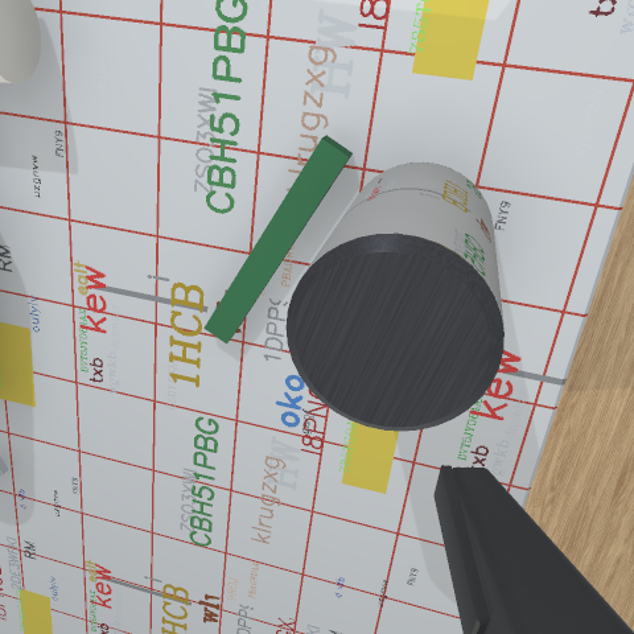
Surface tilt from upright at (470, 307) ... 89°
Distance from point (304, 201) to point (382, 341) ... 12.3 centimetres
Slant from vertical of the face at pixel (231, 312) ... 90°
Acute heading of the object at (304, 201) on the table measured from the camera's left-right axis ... 57°
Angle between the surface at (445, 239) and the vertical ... 0°
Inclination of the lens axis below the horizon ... 64°
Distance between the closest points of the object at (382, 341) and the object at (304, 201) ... 1.3 centimetres
